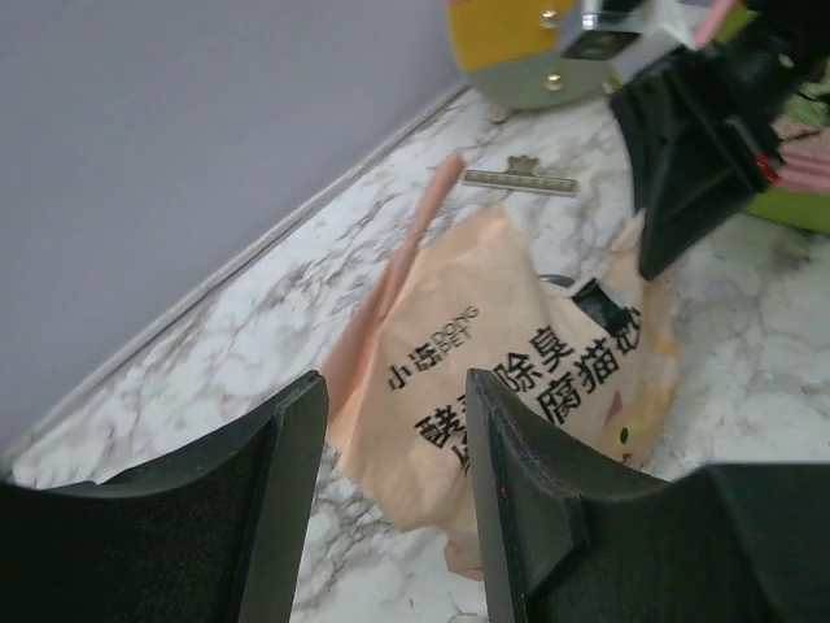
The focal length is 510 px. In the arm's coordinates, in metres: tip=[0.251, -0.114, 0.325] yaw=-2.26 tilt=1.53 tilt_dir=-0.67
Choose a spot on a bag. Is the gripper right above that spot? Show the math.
Bag: pixel (586, 351)
Where the gripper would land: (519, 579)
Offset right in the picture ≈ 0.069 m
Offset up in the picture ≈ 0.084 m
Picture right, in the arm's axes = (cos(yaw), sin(yaw)) = (cos(-2.26), sin(-2.26)) = (-0.636, -0.772)
Picture up, in the arm's axes = (-sin(yaw), cos(yaw)) = (0.772, -0.636)
Move = offset right × picture right + offset up × picture up = 0.069 × (-0.636, -0.772) + 0.084 × (0.772, -0.636) = (0.021, -0.107) m
Target = tip + move = (0.251, -0.114) + (0.021, -0.107) = (0.272, -0.221) m
Length of the move = √(0.021² + (-0.107)²) = 0.109 m
Lined up (within 0.02 m)? 0.109 ≥ 0.02, so no
